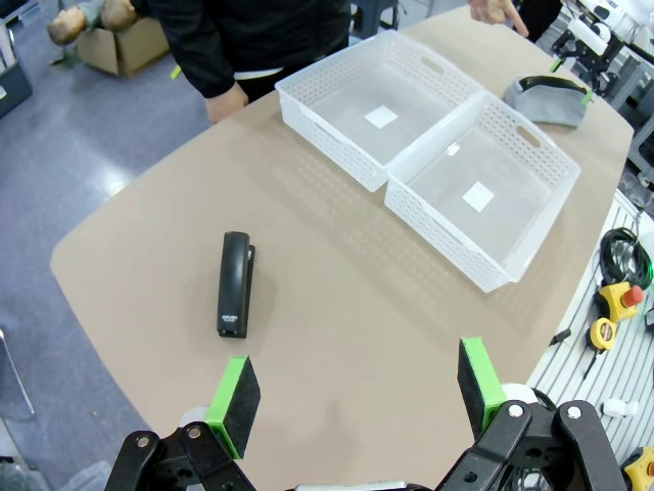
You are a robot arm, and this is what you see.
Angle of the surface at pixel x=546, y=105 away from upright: 10 deg
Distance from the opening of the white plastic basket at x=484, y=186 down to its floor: 71 mm
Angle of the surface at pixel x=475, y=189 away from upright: 90 deg
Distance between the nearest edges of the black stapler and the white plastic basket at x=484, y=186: 182 mm
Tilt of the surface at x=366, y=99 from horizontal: 1 deg
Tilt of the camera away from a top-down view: 27 deg
